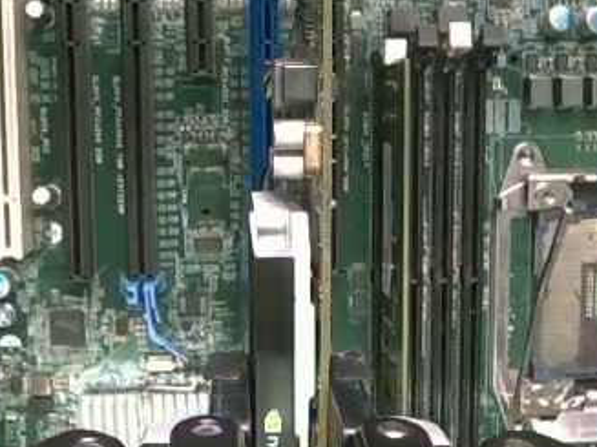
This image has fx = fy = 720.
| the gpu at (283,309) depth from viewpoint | 13cm |
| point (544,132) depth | 25cm |
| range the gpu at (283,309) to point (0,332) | 14cm |
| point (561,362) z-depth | 26cm |
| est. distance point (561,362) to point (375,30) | 13cm |
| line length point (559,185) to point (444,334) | 6cm |
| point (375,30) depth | 23cm |
